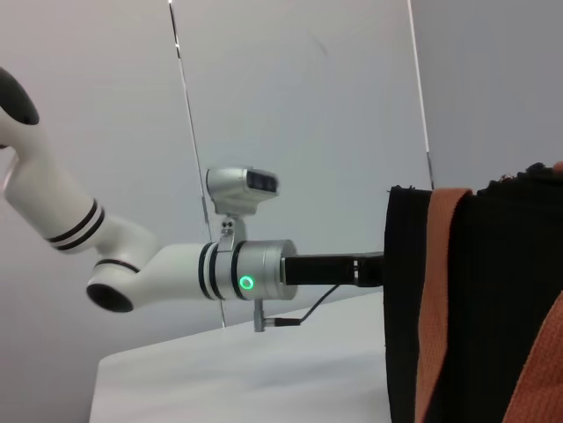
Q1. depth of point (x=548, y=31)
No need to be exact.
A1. It's about 65 cm away.

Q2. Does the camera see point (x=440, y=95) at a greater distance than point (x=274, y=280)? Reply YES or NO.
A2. YES

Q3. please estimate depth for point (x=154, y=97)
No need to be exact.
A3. Close to 83 cm.

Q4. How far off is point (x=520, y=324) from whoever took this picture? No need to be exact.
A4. About 27 cm.

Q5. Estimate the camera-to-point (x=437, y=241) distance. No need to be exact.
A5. Maybe 32 cm.

